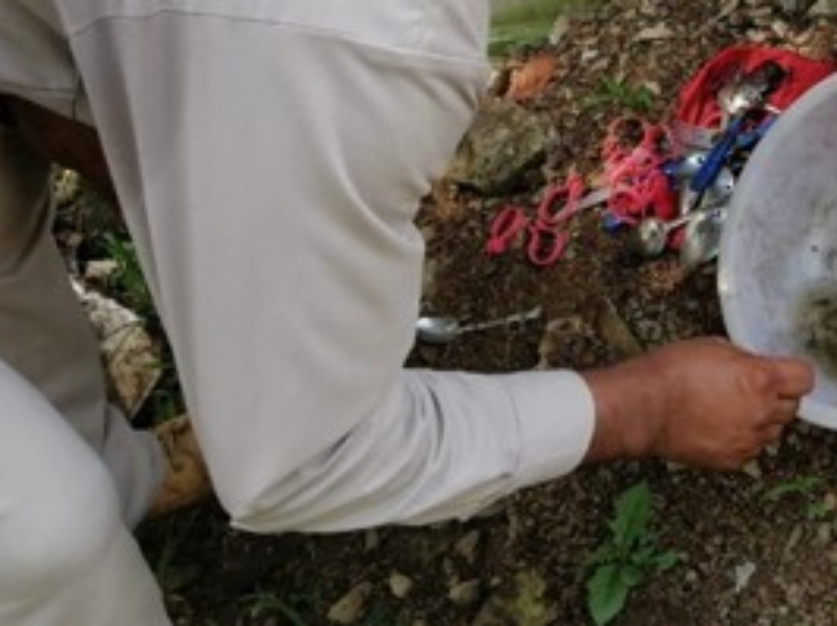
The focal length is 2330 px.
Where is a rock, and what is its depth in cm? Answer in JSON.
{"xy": [124, 347], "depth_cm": 194.8}
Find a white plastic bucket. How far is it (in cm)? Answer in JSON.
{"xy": [829, 199], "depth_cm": 189.9}
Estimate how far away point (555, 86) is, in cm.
214.1
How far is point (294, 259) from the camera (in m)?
1.288
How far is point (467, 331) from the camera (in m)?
1.939
